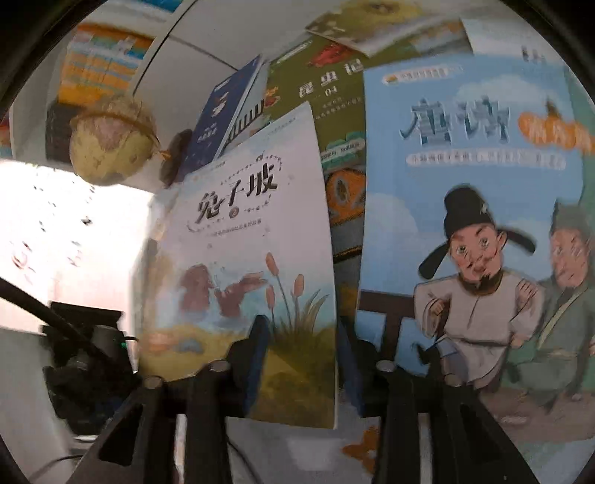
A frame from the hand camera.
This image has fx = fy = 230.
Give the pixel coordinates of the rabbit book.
(257, 238)
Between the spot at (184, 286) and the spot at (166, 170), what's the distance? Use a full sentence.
The spot at (184, 286) and the spot at (166, 170) are 14.5 inches apart.
